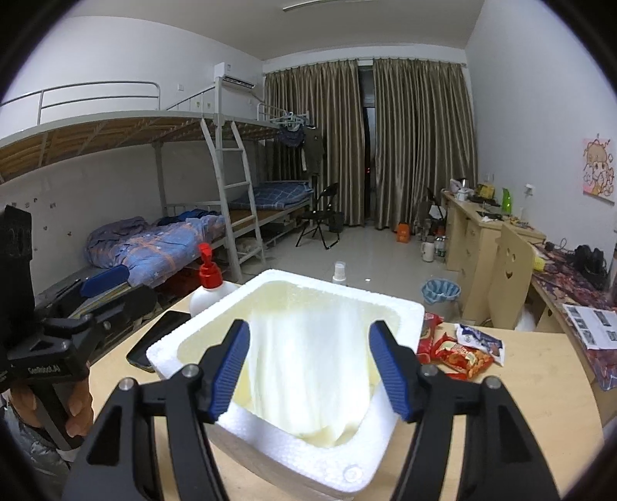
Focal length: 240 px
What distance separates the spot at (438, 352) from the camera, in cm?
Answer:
30.0 cm
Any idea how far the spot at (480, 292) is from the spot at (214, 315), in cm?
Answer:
166.6 cm
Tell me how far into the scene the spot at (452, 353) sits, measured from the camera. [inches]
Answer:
11.2 in
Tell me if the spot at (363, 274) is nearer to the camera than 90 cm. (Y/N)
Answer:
N
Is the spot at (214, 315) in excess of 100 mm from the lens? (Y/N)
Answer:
Y
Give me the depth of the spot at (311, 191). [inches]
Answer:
136.2 in
